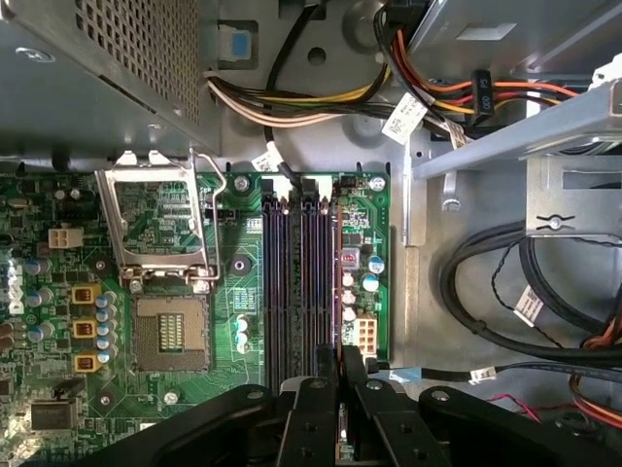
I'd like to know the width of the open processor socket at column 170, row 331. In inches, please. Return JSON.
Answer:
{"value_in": 1.5}
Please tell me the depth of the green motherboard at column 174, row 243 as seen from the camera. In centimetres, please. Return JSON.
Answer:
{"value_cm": 20.4}
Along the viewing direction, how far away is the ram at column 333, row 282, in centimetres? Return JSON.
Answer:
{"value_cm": 20.1}
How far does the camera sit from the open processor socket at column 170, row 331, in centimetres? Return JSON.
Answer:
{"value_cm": 20.6}
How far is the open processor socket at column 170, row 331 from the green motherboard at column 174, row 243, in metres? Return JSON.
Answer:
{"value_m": 0.047}
